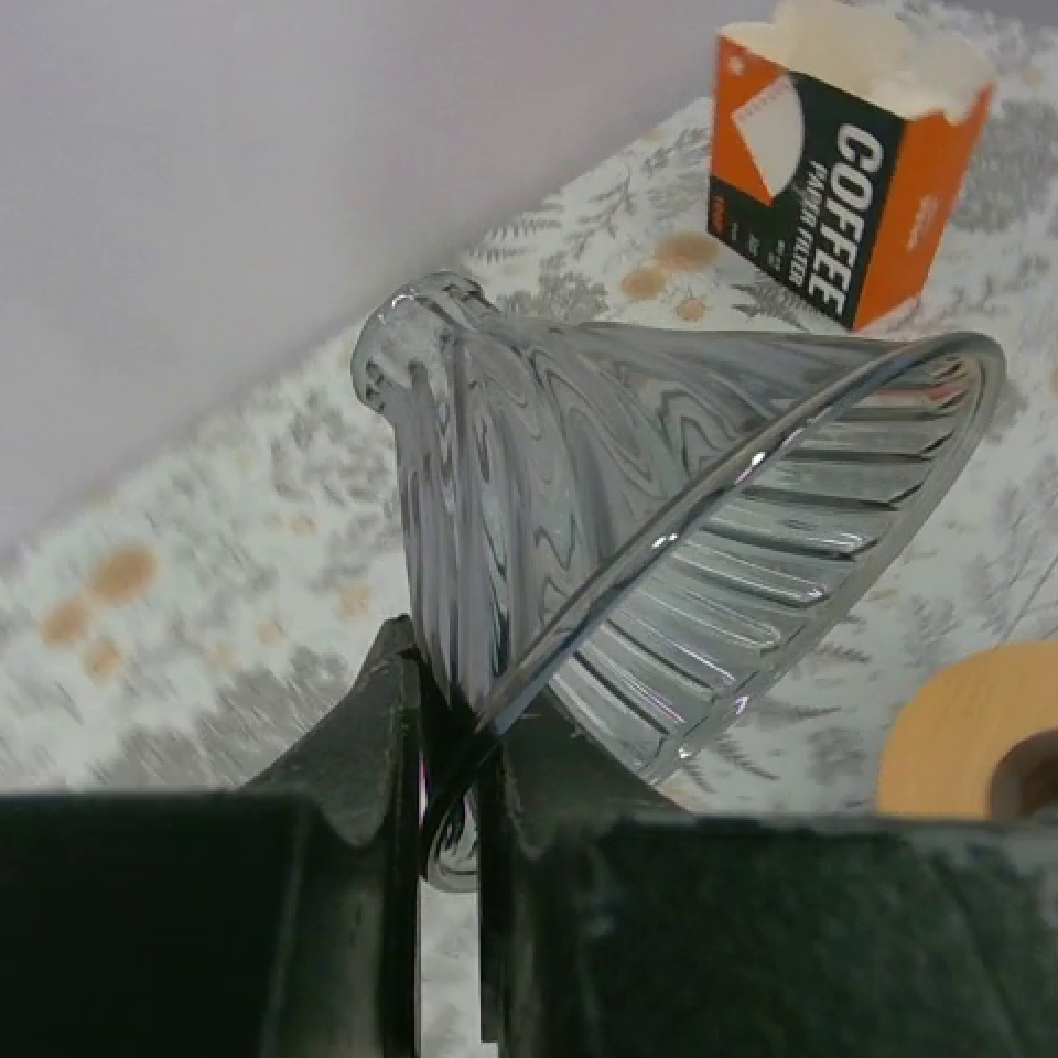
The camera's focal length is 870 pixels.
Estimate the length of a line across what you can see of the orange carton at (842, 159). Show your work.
Real span ≈ 14.1 cm
Endpoints: (715, 113), (953, 200)
Apparent span = √((953 - 715)² + (200 - 113)²) = 253 px
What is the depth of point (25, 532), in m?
0.518
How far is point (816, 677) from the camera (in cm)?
38.8
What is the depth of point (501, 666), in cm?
10.6
